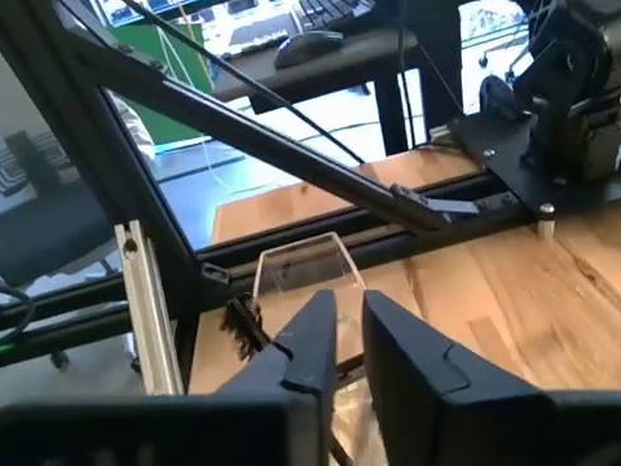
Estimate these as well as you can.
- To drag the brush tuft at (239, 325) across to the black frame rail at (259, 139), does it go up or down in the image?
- Up.
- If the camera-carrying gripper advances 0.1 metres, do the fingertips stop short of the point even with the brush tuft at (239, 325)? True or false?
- True.
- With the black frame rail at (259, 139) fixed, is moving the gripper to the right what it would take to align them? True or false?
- False.
